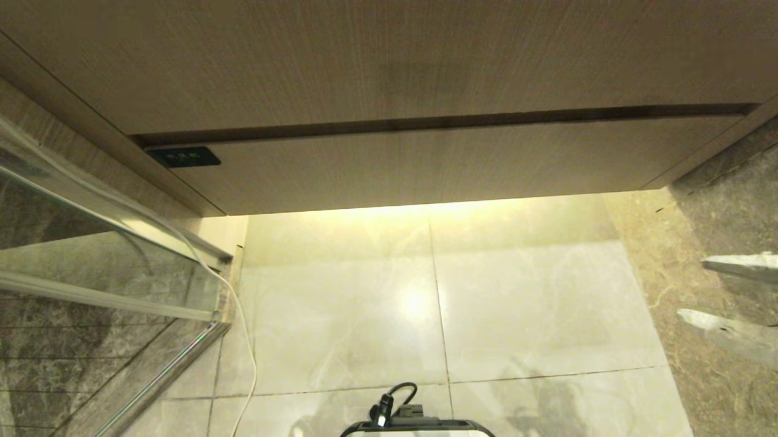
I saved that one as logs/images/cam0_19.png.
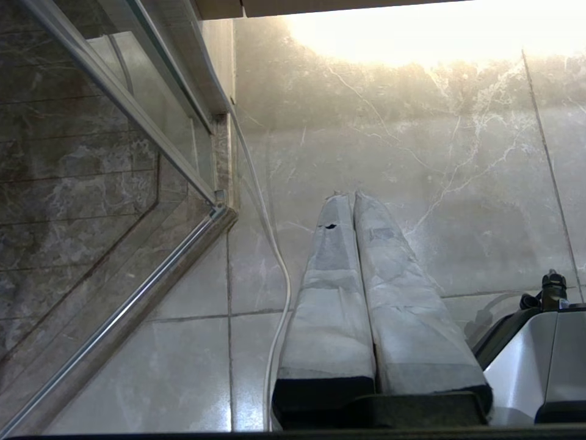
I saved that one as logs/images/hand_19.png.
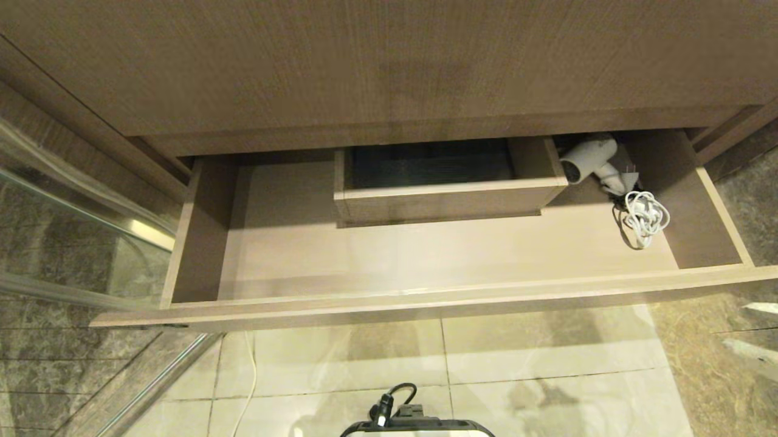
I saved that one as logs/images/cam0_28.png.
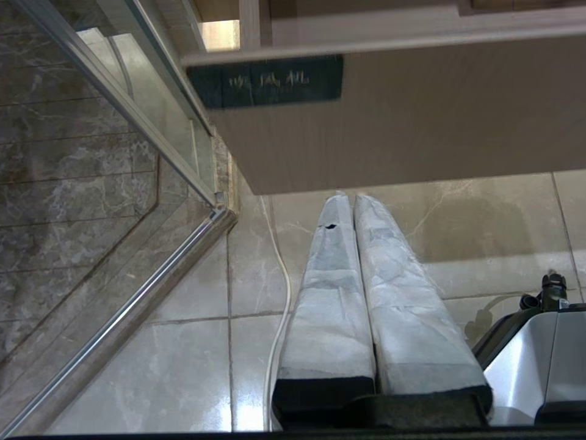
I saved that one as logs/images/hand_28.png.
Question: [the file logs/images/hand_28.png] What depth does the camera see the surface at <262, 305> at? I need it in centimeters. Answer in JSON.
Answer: {"result_cm": 59.2}

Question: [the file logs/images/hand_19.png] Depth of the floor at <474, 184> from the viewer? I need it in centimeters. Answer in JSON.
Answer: {"result_cm": 62.1}

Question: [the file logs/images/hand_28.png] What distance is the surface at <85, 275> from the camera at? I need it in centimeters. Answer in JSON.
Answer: {"result_cm": 58.8}

